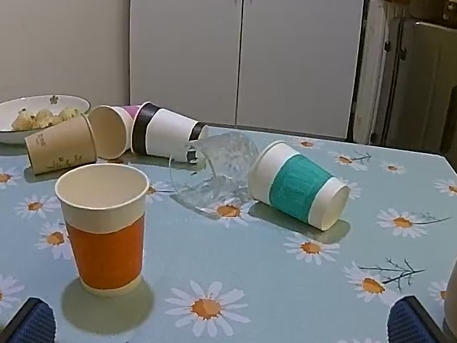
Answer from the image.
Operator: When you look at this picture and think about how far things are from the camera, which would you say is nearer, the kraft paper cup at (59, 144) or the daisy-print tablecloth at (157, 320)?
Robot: The daisy-print tablecloth is the nearer one.
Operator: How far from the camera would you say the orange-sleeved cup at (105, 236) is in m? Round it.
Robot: I'd estimate 0.29 meters.
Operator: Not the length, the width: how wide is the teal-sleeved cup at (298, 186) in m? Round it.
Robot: 0.06 meters, roughly.
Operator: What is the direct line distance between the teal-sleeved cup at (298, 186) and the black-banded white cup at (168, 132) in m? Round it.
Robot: Just about 0.21 meters.
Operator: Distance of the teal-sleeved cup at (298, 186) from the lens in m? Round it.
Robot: The camera is 0.42 meters from the teal-sleeved cup at (298, 186).
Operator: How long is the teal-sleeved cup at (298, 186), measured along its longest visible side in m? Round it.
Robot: Around 0.11 meters long.
